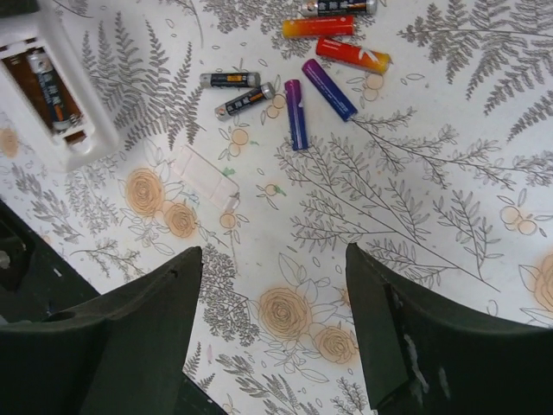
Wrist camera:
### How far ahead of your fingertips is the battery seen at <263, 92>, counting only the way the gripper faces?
0.114 metres

